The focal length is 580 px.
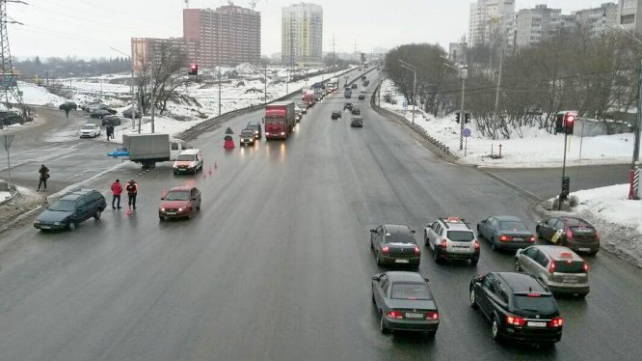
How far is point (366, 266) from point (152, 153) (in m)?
25.5

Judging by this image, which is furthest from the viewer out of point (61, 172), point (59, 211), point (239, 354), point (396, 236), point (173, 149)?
point (173, 149)

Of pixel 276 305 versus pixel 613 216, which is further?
pixel 613 216

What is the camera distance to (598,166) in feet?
142

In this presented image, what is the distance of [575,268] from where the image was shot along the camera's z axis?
17.1 metres

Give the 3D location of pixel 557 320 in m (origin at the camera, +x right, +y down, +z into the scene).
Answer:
(5.49, 3.25, 13.43)

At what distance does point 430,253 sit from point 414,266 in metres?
2.49

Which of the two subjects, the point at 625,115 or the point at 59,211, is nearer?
the point at 59,211

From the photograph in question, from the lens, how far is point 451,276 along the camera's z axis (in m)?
19.2

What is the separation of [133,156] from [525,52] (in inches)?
1958

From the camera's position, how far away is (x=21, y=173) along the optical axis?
3894 centimetres

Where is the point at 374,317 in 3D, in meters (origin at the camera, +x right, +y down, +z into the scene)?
(1.42, 3.62, 15.40)

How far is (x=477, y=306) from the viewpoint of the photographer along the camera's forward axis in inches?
627

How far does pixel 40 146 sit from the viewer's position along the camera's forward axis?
53745mm

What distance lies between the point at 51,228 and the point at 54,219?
1.24ft

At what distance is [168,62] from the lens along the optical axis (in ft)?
251

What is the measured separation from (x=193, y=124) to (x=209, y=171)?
3095cm

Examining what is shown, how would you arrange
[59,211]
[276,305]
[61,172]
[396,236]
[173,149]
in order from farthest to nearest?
[173,149], [61,172], [59,211], [396,236], [276,305]

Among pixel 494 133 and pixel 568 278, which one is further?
pixel 494 133

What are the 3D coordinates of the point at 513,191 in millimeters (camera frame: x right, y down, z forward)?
(11516, 655, 34488)

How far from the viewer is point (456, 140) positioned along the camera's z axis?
5983 cm

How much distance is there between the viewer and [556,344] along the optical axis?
1398cm

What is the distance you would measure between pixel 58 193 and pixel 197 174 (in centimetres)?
920
